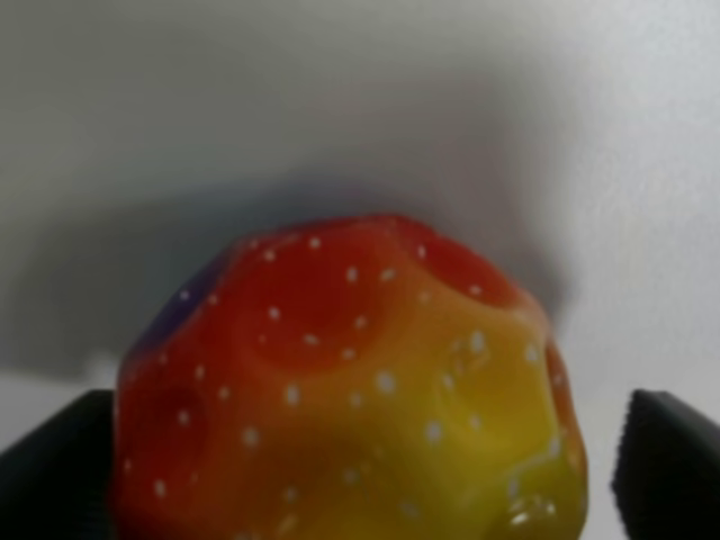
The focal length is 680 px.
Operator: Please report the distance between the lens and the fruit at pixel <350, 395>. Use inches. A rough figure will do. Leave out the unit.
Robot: 3
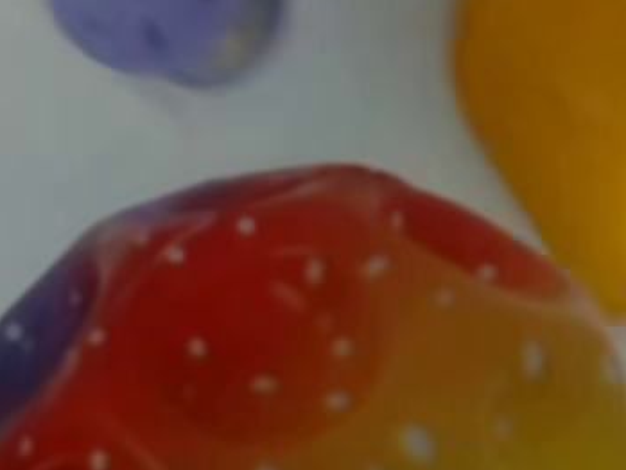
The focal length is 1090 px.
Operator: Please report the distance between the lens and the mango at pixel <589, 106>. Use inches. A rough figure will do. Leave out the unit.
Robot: 12
